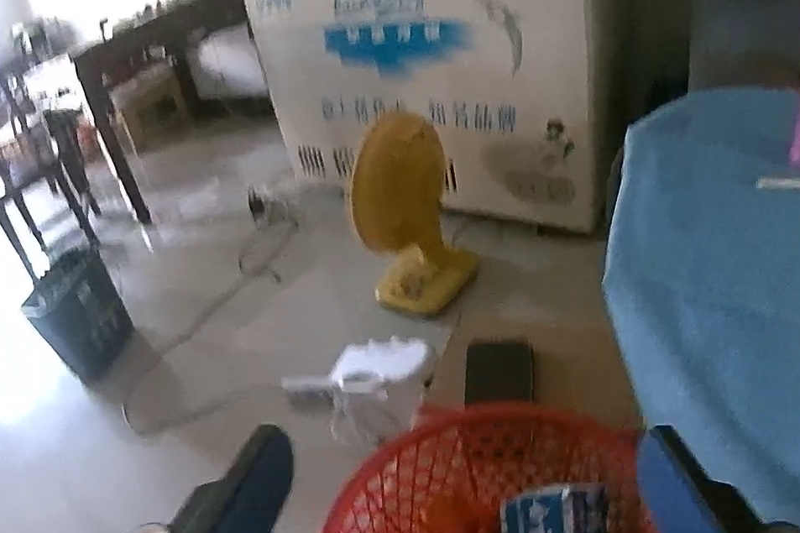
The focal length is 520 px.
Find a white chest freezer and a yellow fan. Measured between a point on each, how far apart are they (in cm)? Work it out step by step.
White chest freezer: at (473, 18), depth ≈ 106.6 cm
Yellow fan: at (400, 163), depth ≈ 109.1 cm
Gap across the image ≈ 38.3 cm
Depth gap = 109.1 − 106.6 = 2.5 cm
Straight-line distance = √(gap across the image² + depth gap²) = √(38.3² + 2.5²) = 38.4 cm
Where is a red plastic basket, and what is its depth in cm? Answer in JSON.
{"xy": [488, 451], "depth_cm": 37.5}
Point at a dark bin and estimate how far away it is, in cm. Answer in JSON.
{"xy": [77, 310], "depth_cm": 109.3}
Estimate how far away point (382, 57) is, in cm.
124.6
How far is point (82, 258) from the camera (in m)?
1.155
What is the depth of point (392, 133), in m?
1.059
